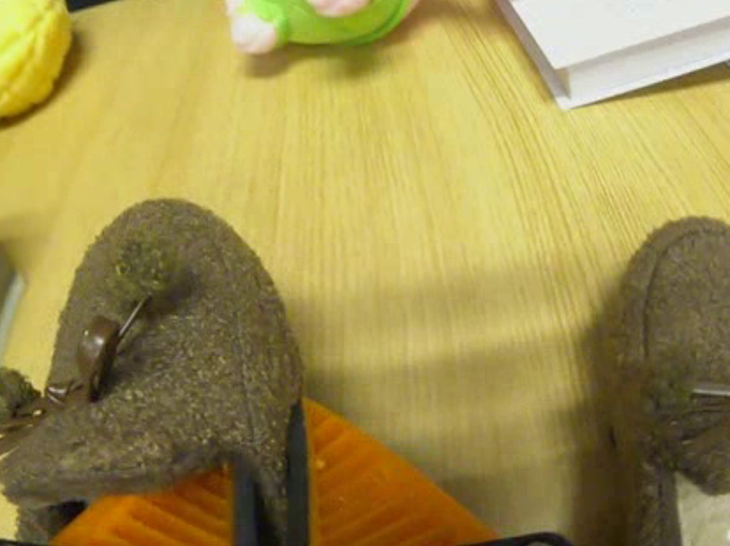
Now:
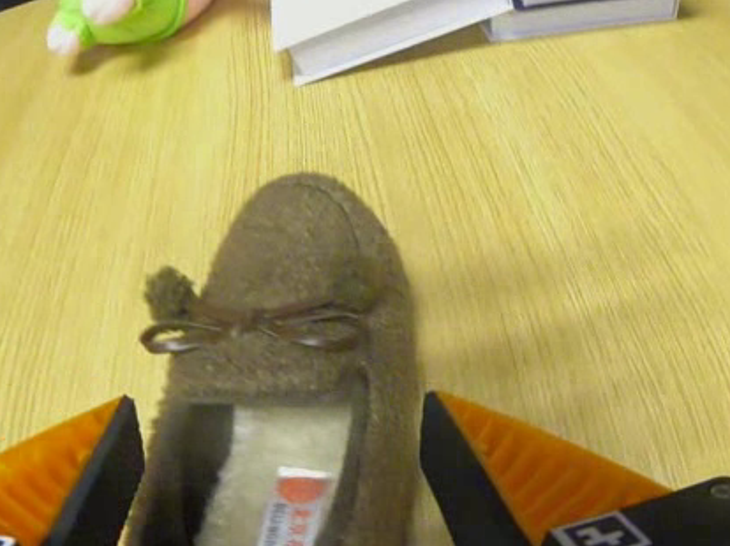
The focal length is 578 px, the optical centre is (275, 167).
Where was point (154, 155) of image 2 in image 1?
[414, 181]
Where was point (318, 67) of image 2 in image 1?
[593, 90]
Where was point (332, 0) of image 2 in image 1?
[603, 14]
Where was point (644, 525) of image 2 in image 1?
on the gripper
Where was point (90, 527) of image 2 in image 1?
on the gripper
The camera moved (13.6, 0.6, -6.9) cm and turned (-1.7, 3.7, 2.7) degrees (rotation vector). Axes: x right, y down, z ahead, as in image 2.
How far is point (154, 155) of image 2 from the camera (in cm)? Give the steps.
Match in image 1: (414, 181)
Lens distortion: small
With the camera's turn undone = (414, 181) rotated by (1.7, -3.7, -2.7) degrees = (375, 158)
Parallax in x = 375 - 154 = 221 px
Pixels from centre = 375 - 275 = 100 px
Depth = (focal length * move right - pixels from centre * move ahead) / parallax = (578 * 13.6 - 100 * (-6.9)) / 221 = (7860.8 - (-690)) / 221 = 8550.8 / 221 = 38.7 cm
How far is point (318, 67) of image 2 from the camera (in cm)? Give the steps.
Match in image 1: (593, 90)
Lens distortion: too large to triangulate
Depth ≈ 38.1 cm
